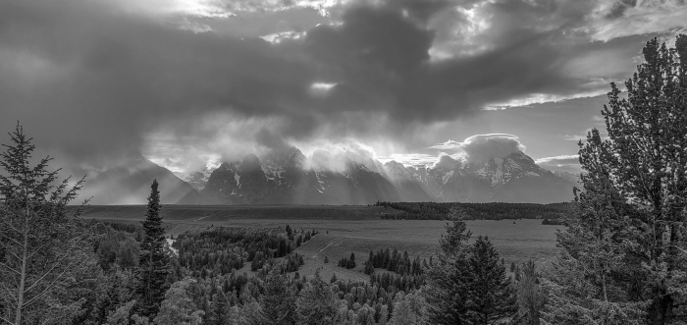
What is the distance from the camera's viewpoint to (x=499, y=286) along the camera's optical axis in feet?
66.7

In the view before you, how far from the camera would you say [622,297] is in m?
13.4

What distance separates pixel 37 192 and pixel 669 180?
2497cm

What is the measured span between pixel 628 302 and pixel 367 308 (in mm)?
48175

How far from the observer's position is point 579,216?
15.5 metres

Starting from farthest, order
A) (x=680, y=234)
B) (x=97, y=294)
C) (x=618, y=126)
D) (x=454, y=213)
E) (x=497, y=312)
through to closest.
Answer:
(x=97, y=294)
(x=454, y=213)
(x=497, y=312)
(x=618, y=126)
(x=680, y=234)

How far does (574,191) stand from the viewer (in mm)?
17016

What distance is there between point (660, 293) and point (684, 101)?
6.65 meters

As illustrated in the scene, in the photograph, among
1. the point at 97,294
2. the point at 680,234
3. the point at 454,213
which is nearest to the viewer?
the point at 680,234

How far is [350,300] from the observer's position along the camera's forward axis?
69562 millimetres

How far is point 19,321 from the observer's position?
49.1 ft

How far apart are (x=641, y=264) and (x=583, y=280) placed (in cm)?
192

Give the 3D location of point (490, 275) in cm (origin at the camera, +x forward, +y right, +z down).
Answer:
(2020, 798, 614)

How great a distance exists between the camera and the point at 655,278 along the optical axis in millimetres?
12453

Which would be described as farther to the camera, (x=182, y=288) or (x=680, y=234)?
(x=182, y=288)

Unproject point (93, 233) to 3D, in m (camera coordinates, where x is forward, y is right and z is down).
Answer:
(17.86, -12.01, 3.40)

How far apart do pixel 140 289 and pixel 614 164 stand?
32.0 meters

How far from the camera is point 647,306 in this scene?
1307 cm

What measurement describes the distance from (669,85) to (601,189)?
14.3 feet

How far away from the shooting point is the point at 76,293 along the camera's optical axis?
2056 cm

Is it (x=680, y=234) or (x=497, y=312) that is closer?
(x=680, y=234)

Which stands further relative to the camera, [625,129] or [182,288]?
[182,288]

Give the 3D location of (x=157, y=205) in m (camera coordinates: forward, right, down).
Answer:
(32.62, -16.34, 3.79)
